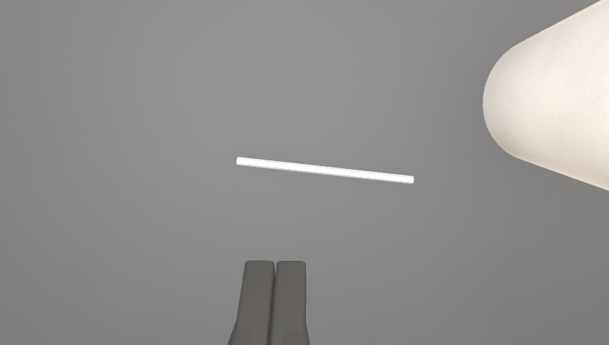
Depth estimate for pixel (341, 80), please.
16.0 cm

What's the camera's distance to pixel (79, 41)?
15.3 cm

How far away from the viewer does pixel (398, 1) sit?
15.7 cm

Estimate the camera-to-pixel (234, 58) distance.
15.6 cm

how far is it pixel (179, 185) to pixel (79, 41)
6.3 cm

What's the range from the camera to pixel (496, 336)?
17.6 cm

